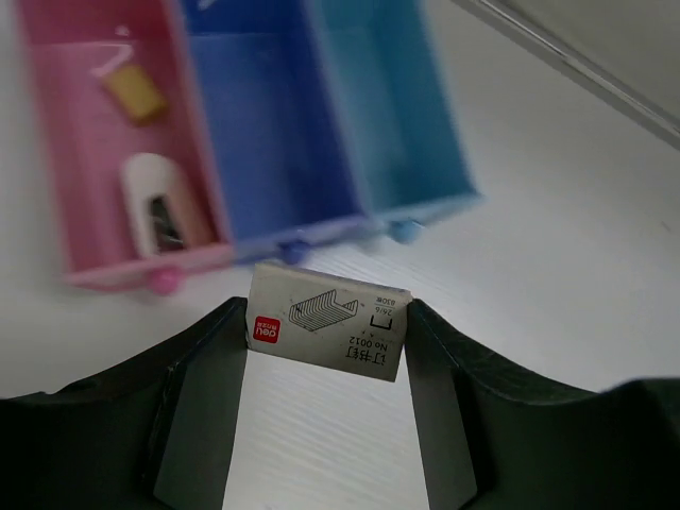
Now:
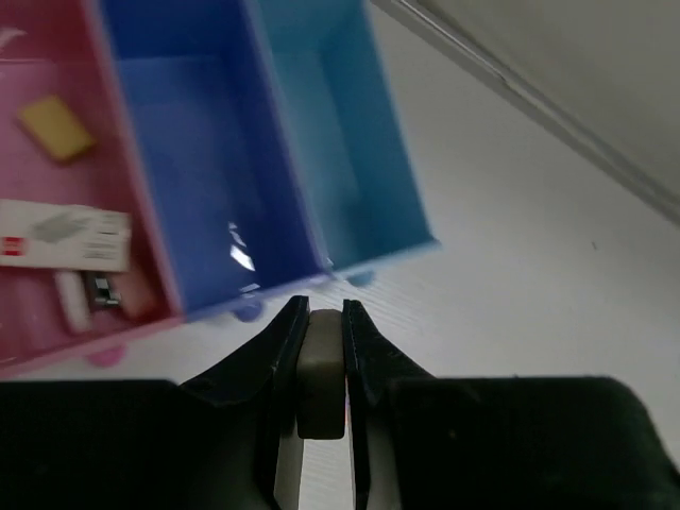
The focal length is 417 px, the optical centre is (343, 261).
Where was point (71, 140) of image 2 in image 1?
[147, 102]
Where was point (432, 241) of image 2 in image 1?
[477, 194]
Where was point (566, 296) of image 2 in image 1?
[631, 278]
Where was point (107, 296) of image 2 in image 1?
[174, 235]
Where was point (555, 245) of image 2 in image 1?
[618, 224]
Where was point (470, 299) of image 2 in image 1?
[521, 272]
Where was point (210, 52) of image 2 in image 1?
[270, 28]
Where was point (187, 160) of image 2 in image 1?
[245, 124]
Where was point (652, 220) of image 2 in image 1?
out of view
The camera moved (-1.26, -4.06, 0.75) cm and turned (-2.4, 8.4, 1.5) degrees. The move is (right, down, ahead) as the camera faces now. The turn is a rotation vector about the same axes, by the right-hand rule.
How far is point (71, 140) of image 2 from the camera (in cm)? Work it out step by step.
In image 1: (147, 102)
Lens distortion: small
Corrected for the turn = (147, 102) rotated by (2.4, -8.4, -1.5) degrees = (57, 73)
Shift in y = 73 - 140 = -67 px
Pixels from centre = 73 - 261 = -188 px
Depth = (focal length × move down - pixels from centre × move ahead) / shift = (417 × (-4.06) - (-188) × 0.75) / (-67) = (-1693.02 - (-141)) / (-67) = -1552.02 / (-67) = 23.2 cm
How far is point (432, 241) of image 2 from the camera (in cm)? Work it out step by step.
In image 1: (477, 194)
Lens distortion: small
Corrected for the turn = (477, 194) rotated by (2.4, -8.4, -1.5) degrees = (411, 176)
Shift in y = 176 - 241 = -65 px
Pixels from centre = 176 - 261 = -85 px
Depth = (focal length × move down - pixels from centre × move ahead) / shift = (417 × (-4.06) - (-85) × 0.75) / (-65) = (-1693.02 - (-63.75)) / (-65) = -1629.27 / (-65) = 25.1 cm
